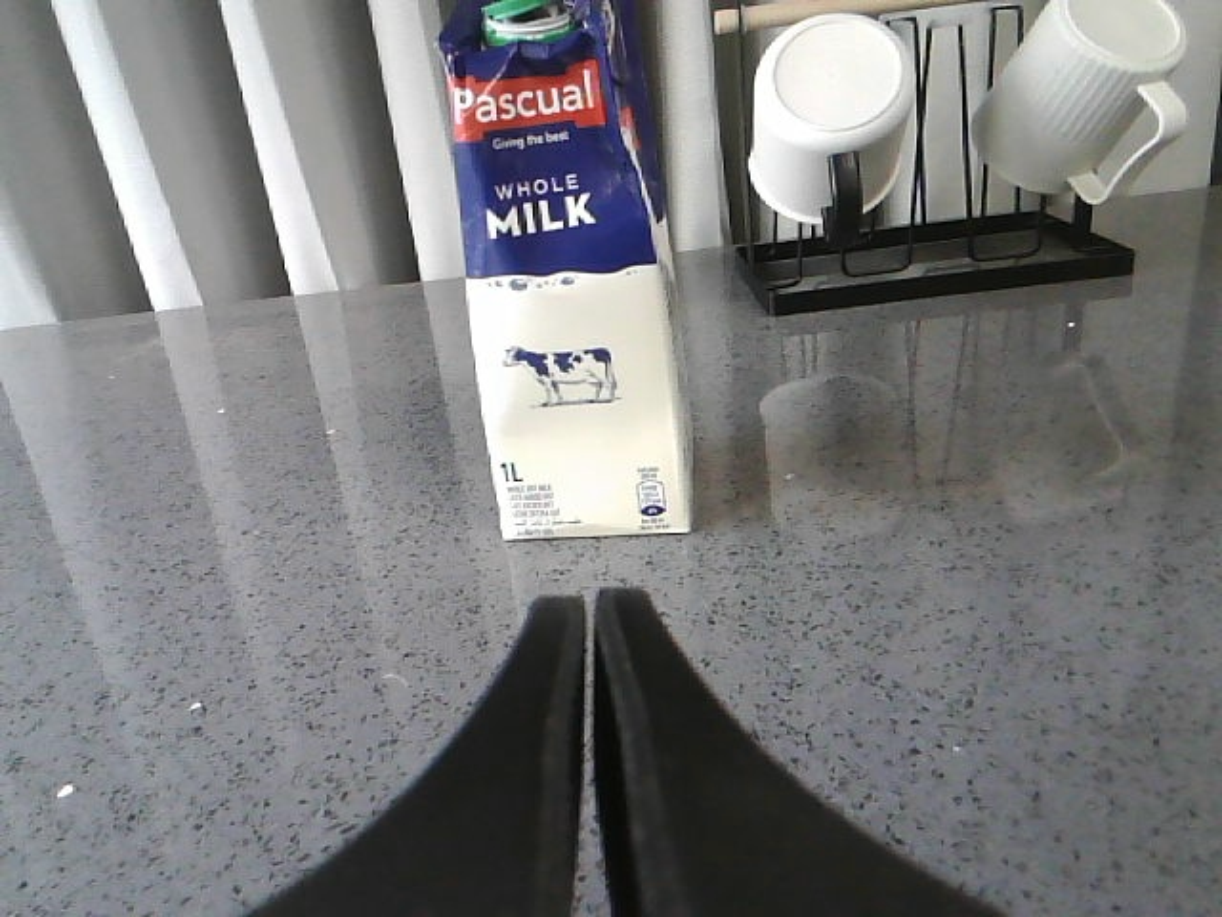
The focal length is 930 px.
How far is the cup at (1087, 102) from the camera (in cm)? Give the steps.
Physical size ≈ 10.9 cm
Edges: (984, 102), (1182, 102)
Size in pixels = 1182 − 984 = 198 px
Distance = focal length × physical size / size in pixels = 930 × 10.9 / 198 = 51.2 cm
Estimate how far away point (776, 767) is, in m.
0.075
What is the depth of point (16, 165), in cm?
74.1
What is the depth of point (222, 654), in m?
0.326
